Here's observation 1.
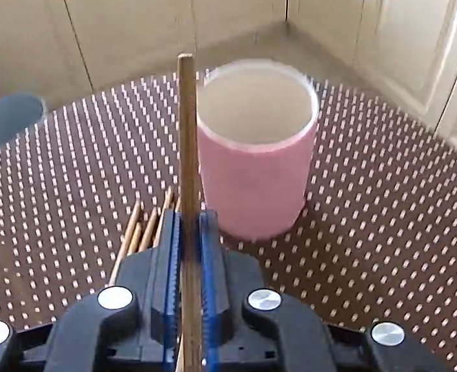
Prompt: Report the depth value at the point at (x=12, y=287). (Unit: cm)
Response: 29.2 centimeters

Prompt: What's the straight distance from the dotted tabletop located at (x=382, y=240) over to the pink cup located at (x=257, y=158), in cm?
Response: 14.8 centimeters

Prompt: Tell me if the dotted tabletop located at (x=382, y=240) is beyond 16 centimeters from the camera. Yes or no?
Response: yes

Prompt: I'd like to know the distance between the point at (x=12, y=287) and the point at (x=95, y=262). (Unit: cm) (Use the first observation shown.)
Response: 7.7 centimeters

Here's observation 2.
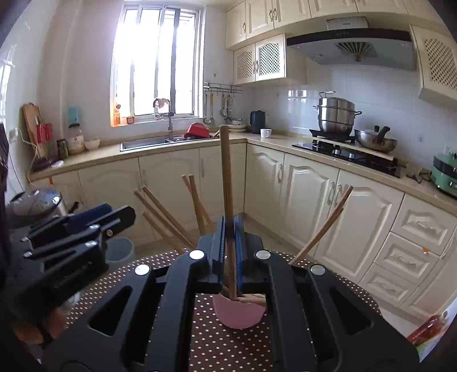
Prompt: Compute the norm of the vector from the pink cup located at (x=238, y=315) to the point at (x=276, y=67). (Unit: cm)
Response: 166.8 centimeters

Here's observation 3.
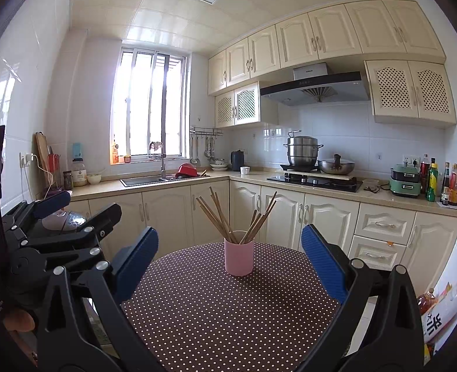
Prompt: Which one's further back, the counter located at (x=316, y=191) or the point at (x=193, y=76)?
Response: the point at (x=193, y=76)

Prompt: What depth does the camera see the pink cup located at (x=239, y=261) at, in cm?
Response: 45.3 centimeters

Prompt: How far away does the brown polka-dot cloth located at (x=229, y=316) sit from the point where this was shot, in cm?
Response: 31.6 centimeters

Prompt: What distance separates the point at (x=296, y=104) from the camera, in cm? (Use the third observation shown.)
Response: 163.8 centimeters

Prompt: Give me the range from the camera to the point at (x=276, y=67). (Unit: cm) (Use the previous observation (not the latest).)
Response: 131.9 centimeters

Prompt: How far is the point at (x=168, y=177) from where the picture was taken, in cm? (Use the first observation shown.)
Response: 35.7 centimeters

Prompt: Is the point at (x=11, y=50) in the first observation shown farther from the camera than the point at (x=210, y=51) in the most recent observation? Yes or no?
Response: no

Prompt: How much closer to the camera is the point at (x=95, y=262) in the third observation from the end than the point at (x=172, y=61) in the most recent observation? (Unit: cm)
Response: 152.2 centimeters

